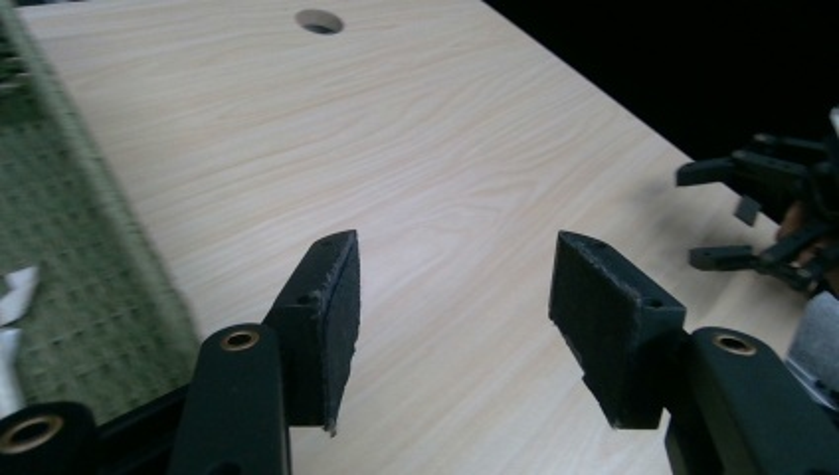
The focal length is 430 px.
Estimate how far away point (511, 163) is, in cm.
39.2
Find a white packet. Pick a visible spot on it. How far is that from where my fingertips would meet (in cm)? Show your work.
Where the fingertips would meet: pixel (456, 266), depth ≈ 11.4 cm
White packet: pixel (16, 297), depth ≈ 20.8 cm
Forward = object depth - fingertip depth = 20.8 - 11.4 = 9.4 cm
Right of the fingertips ≈ -20.6 cm
Down from the fingertips ≈ 2.2 cm
Straight-line distance = √(forward² + right² + down²) = √(9.4² + (-20.6)² + 2.2²) = 22.7 cm
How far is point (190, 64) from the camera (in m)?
0.357
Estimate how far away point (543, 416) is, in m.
0.257
